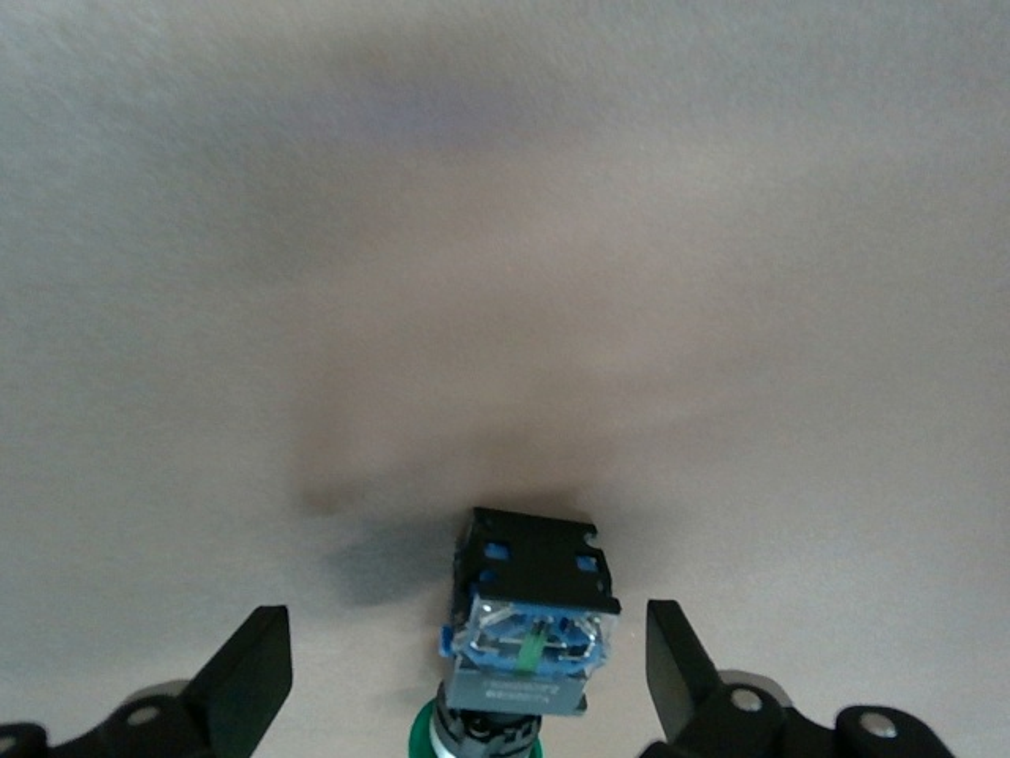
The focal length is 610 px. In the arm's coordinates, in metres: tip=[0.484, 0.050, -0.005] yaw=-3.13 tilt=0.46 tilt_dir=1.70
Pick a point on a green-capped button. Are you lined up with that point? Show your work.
Green-capped button: at (529, 624)
Spot straight below the gripper: (471, 617)
Gap right in the picture ≈ 0.014 m
Gap up in the picture ≈ 0.024 m
Picture right, in the arm's axes = (cos(yaw), sin(yaw)) = (cos(-3.13), sin(-3.13)) = (-1.000, -0.012)
Picture up, in the arm's axes = (-sin(yaw), cos(yaw)) = (0.012, -1.000)
Move = gap right · picture right + gap up · picture up = 0.014 · (-1.000, -0.012) + 0.024 · (0.012, -1.000) = (-0.014, -0.024) m
New position = tip + move = (0.484, 0.050) + (-0.014, -0.024) = (0.470, 0.026) m
Distance to move = √((-0.014)² + (-0.024)²) = 0.028 m
Lined up (within 0.02 m)? 0.028 ≥ 0.02, so no
